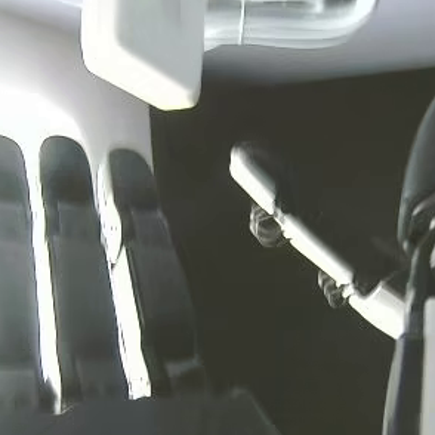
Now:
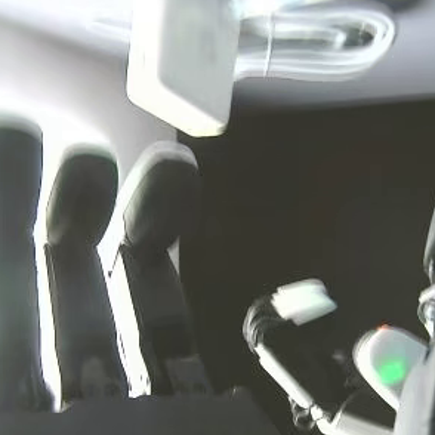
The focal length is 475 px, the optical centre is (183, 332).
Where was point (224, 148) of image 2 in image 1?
[202, 124]
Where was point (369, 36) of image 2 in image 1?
out of view
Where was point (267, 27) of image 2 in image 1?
out of view
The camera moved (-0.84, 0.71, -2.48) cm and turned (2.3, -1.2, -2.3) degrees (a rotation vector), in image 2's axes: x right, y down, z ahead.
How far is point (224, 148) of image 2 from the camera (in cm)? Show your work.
Same point in image 1: (202, 124)
Lens distortion: small
Without the rotation = (202, 124) rotated by (-2.3, 1.2, 2.3) degrees = (219, 147)
Shift in x = 219 - 224 = -5 px, too small to triangulate
Depth by eye ≈ 79.4 cm
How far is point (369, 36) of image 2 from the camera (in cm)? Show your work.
Same point in image 1: out of view, so can't triangulate
Depth by eye ≈ 38.7 cm
